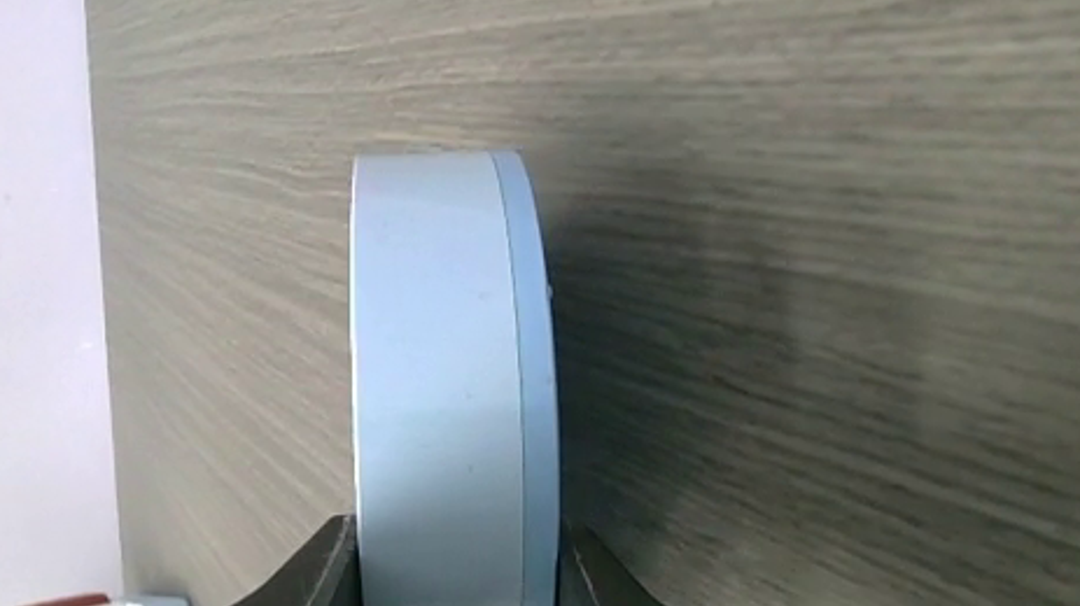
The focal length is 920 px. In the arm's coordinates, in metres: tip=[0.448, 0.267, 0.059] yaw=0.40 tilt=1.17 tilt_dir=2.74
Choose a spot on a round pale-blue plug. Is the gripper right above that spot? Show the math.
Round pale-blue plug: at (444, 385)
Going straight down, the gripper lands at: (666, 507)
Offset right in the picture ≈ 0.021 m, ignoring height (the point only appears left of the landing spot because of the viewpoint)
Offset up in the picture ≈ 0.028 m
Picture right, in the arm's axes = (cos(yaw), sin(yaw)) = (cos(0.40), sin(0.40)) = (0.921, 0.389)
Picture up, in the arm's axes = (-sin(yaw), cos(yaw)) = (-0.389, 0.921)
Move = offset right · picture right + offset up · picture up = 0.021 · (0.921, 0.389) + 0.028 · (-0.389, 0.921) = (0.008, 0.034) m
Target = tip + move = (0.448, 0.267) + (0.008, 0.034) = (0.456, 0.301) m
Distance to move = √(0.008² + 0.034²) = 0.035 m
Lined up (within 0.02 m)? 0.035 ≥ 0.02, so no
